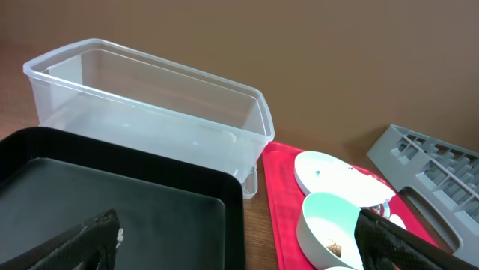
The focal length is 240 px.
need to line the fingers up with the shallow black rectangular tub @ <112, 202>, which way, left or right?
left
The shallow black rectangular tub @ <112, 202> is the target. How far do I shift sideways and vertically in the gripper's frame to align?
left 14.8 centimeters / down 12.2 centimeters
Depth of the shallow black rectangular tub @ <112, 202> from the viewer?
28.1 centimeters
